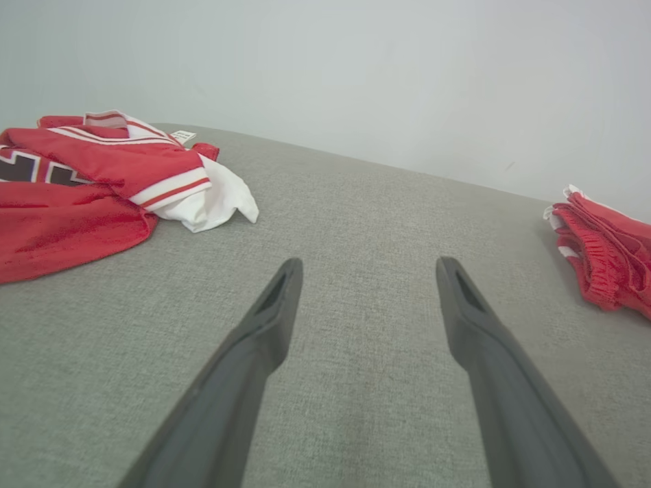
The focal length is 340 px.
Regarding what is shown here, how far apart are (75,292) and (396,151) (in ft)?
1.705

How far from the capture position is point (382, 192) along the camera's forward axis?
35.6cm

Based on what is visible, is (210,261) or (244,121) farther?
(244,121)

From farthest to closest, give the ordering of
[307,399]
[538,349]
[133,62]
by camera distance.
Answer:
[133,62], [538,349], [307,399]

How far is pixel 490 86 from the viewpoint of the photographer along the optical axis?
520 mm

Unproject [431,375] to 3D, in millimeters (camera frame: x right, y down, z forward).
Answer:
(62, 77, 184)

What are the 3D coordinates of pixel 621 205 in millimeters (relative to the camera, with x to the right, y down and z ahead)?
(580, -77, 572)

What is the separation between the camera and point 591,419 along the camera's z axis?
170 millimetres

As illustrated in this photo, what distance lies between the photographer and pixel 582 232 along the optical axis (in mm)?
264

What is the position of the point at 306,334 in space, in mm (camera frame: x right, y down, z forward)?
(-11, 55, 199)

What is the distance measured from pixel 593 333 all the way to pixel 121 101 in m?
0.773

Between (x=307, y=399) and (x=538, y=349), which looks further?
(x=538, y=349)

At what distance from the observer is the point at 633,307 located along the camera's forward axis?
235 mm

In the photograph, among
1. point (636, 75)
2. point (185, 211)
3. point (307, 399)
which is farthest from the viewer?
point (636, 75)

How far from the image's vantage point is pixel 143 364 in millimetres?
180

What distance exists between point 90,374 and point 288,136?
519mm

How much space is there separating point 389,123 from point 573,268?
0.398 meters

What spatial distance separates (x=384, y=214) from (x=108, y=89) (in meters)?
0.595

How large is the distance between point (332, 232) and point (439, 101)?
400mm

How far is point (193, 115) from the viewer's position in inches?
24.72

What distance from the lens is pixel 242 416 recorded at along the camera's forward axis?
0.223 feet

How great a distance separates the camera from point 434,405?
17.2cm

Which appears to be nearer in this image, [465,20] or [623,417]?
[623,417]
